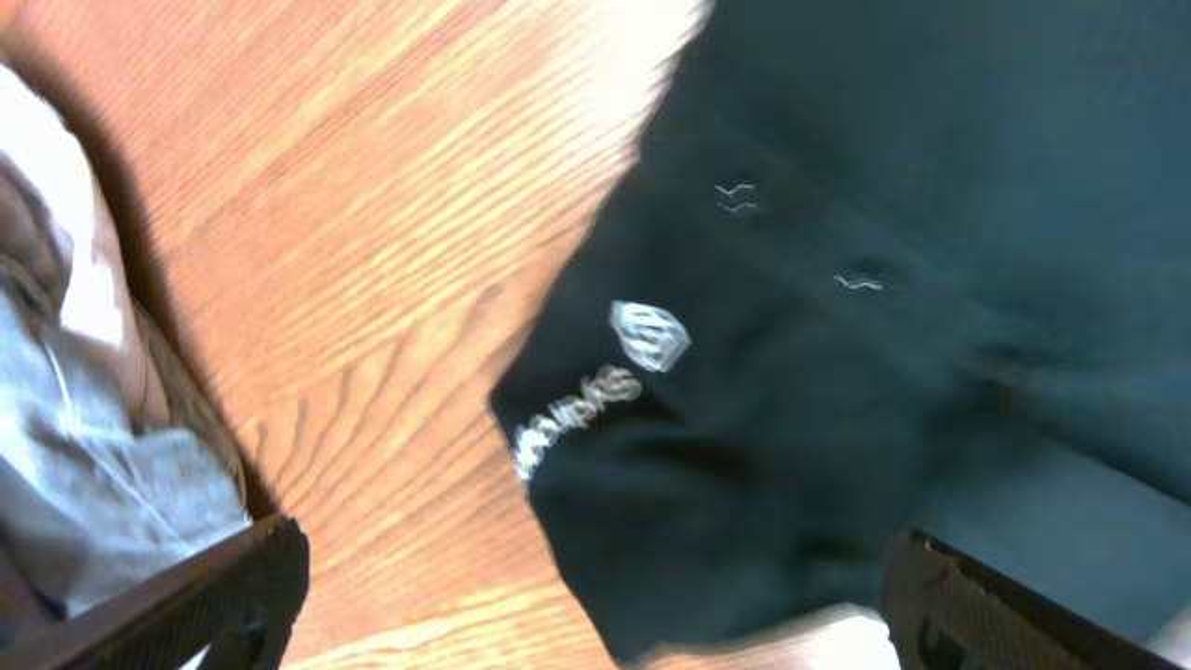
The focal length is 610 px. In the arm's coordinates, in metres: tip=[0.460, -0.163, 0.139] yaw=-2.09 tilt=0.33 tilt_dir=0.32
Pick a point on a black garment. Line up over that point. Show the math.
Black garment: at (920, 278)
Where the gripper would land: (680, 352)
Gap right in the picture ≈ 0.075 m
Gap up in the picture ≈ 0.029 m
Picture right, in the arm's axes = (cos(yaw), sin(yaw)) = (cos(-2.09), sin(-2.09)) = (-0.496, -0.868)
Picture up, in the arm's axes = (-sin(yaw), cos(yaw)) = (0.868, -0.496)
Move = gap right · picture right + gap up · picture up = 0.075 · (-0.496, -0.868) + 0.029 · (0.868, -0.496) = (-0.012, -0.079) m
Goal = tip + move = (0.460, -0.163) + (-0.012, -0.079) = (0.448, -0.242) m
Distance to move = √((-0.012)² + (-0.079)²) = 0.080 m
Lined up to begin with (within 0.02 m)? 0.080 ≥ 0.02, so no
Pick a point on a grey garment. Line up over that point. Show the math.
Grey garment: at (118, 499)
Where the gripper would land: (680, 352)
Gap right in the picture ≈ -0.220 m
Gap up in the picture ≈ -0.067 m
Picture right, in the arm's axes = (cos(yaw), sin(yaw)) = (cos(-2.09), sin(-2.09)) = (-0.496, -0.868)
Picture up, in the arm's axes = (-sin(yaw), cos(yaw)) = (0.868, -0.496)
Move = gap right · picture right + gap up · picture up = -0.220 · (-0.496, -0.868) + (-0.067) · (0.868, -0.496) = (0.051, 0.224) m
Goal = tip + move = (0.460, -0.163) + (0.051, 0.224) = (0.511, 0.061) m
Distance to move = √(0.051² + 0.224²) = 0.230 m
Lined up to begin with (within 0.02 m)? 0.230 ≥ 0.02, so no
